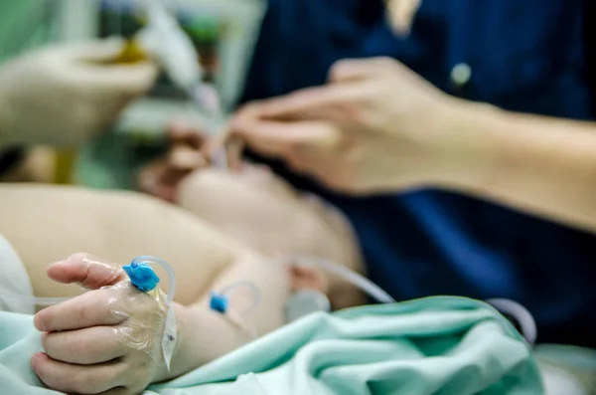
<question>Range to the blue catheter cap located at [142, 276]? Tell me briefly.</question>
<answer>Close to 14.0 inches.</answer>
